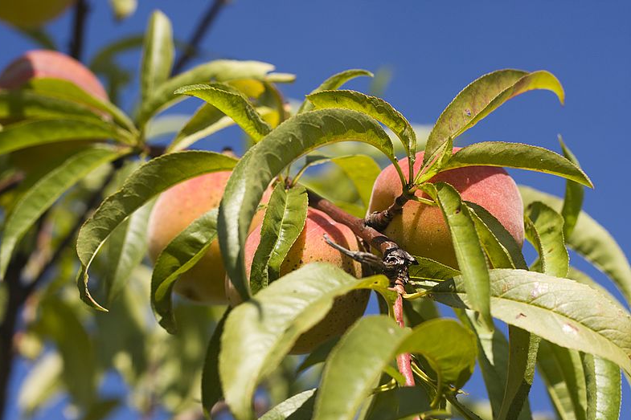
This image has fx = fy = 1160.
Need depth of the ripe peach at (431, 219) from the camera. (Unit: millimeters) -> roughly 475 millimetres
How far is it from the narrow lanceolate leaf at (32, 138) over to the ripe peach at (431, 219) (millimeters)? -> roughly 245 millimetres
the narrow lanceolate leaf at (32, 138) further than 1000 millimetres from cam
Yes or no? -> no
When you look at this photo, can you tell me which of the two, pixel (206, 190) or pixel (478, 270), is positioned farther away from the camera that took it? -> pixel (206, 190)
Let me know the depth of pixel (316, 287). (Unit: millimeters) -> roughly 400 millimetres
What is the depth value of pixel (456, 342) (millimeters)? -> roughly 410 millimetres
